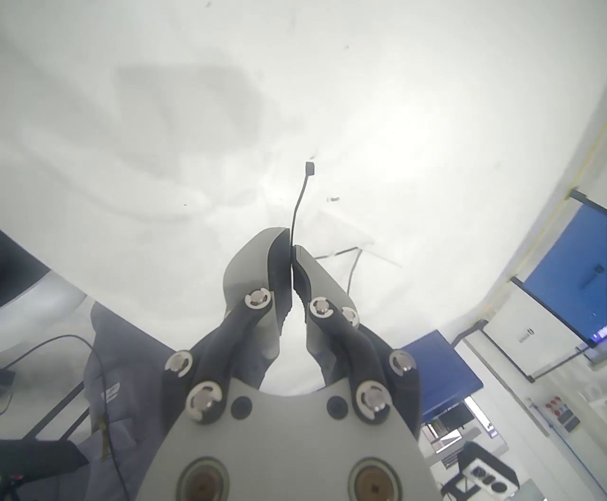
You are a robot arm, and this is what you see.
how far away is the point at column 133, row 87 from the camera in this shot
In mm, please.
103mm

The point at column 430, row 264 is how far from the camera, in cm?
33.7cm

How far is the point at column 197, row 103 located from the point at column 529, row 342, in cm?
483.0cm

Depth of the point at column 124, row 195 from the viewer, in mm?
133mm

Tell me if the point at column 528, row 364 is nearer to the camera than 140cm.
No

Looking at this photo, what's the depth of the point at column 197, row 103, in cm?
11.7cm

